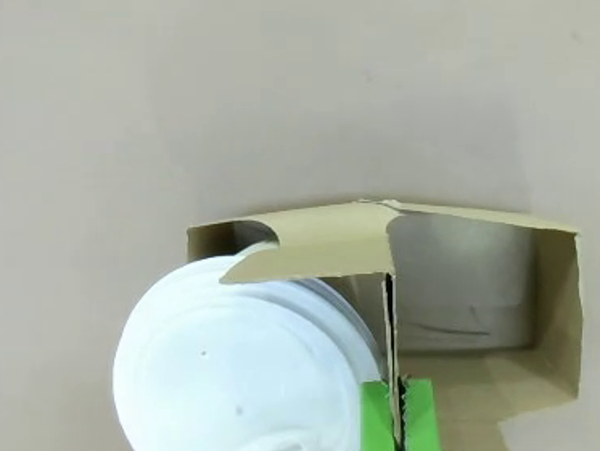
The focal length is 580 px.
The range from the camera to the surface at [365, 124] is 13 inches.
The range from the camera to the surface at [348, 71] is 13 inches.
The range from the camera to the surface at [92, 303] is 14 inches.
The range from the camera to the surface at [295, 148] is 13 inches.
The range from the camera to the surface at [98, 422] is 15 inches.
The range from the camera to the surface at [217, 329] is 7 inches.
